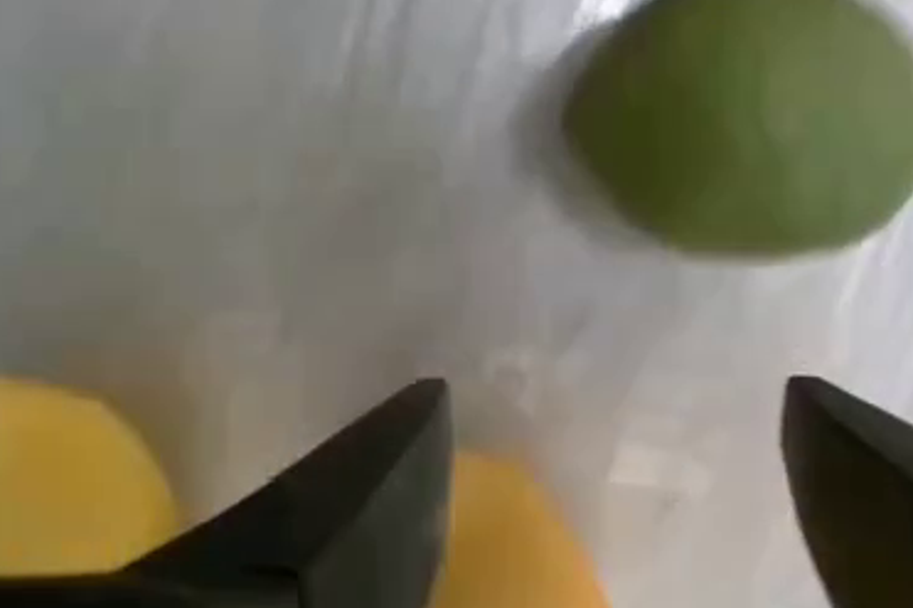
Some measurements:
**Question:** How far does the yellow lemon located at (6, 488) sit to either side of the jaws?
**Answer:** 0.080 m to the left, roughly.

